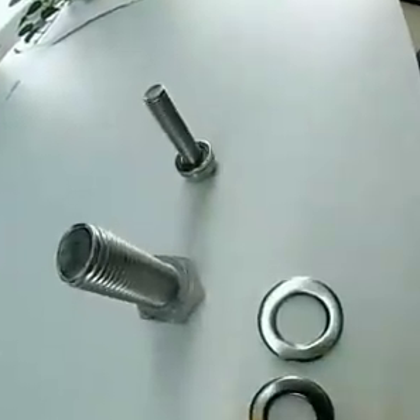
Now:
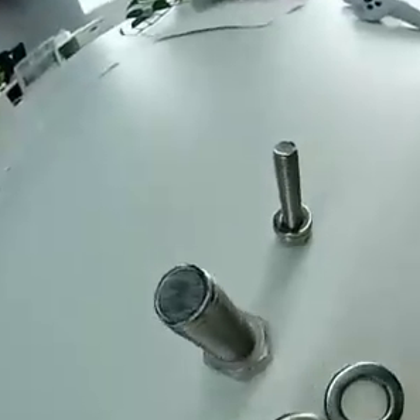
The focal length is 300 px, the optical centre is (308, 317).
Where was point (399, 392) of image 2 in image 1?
[336, 302]
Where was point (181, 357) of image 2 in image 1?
[123, 321]
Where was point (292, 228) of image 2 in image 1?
[194, 164]
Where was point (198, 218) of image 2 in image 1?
[114, 187]
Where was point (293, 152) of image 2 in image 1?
[161, 92]
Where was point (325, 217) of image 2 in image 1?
[230, 147]
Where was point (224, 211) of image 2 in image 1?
[135, 173]
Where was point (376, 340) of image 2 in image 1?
[302, 250]
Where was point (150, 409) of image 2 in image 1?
[109, 380]
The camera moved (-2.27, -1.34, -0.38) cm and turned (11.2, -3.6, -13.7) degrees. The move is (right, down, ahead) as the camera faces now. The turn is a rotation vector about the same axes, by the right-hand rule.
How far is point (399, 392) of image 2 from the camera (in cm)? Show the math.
In image 1: (336, 302)
Lens distortion: too large to triangulate
Depth: about 12.8 cm
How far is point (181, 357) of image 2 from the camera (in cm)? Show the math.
In image 1: (123, 321)
Lens distortion: too large to triangulate
Depth: about 13.9 cm
